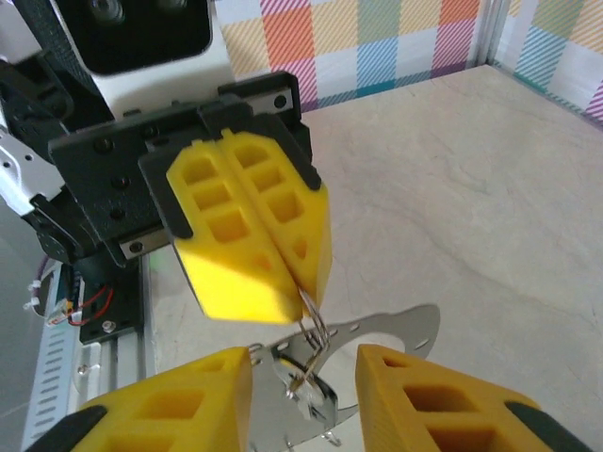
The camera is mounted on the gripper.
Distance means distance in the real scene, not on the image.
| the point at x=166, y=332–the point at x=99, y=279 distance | 0.108 m |
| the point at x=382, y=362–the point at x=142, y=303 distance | 0.419 m |
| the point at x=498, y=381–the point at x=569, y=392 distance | 0.058 m |
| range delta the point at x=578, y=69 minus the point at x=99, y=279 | 0.181 m |
